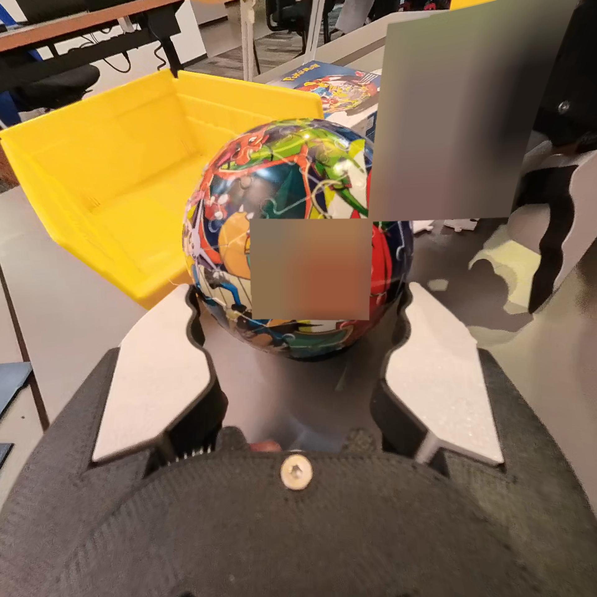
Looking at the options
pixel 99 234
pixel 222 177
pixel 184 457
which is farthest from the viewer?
pixel 99 234

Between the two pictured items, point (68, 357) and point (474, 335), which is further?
point (68, 357)

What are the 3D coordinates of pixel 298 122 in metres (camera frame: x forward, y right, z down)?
(0.101, 0.000, -0.071)

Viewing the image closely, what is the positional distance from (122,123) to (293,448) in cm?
43.2

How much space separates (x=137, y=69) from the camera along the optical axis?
3334 millimetres

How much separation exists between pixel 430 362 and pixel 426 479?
0.120ft

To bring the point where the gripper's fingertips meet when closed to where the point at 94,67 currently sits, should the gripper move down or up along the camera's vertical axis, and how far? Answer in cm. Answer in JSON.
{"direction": "up", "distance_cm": 168.4}

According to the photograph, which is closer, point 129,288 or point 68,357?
point 129,288

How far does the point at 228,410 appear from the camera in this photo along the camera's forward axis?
175 mm

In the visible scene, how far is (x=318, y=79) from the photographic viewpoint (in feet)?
1.212

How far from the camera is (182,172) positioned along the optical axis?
375mm

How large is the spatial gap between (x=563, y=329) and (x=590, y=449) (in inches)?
2.98

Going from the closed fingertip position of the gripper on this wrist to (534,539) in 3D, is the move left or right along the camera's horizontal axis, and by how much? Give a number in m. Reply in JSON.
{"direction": "right", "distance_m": 0.041}

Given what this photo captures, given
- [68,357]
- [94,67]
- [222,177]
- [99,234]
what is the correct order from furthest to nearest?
[94,67] > [99,234] > [68,357] > [222,177]

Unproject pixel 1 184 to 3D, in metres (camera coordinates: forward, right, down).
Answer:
(2.129, -2.523, -0.966)

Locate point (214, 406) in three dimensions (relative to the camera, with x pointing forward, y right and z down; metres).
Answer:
(0.072, -0.024, 0.031)

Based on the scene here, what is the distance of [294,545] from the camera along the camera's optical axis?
40mm

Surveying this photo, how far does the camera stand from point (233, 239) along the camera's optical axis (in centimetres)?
9.2

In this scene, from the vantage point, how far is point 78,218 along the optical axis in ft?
0.747

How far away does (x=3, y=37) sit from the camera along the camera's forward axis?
92.7 centimetres

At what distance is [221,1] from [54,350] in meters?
0.407

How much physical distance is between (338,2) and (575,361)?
4.761m

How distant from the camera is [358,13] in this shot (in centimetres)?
276.6

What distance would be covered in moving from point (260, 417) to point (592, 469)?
18.3cm

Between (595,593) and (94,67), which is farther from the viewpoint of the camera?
(94,67)

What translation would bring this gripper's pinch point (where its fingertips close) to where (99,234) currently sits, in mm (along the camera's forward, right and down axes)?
(97, -191, -51)

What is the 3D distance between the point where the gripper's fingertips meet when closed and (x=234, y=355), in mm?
92
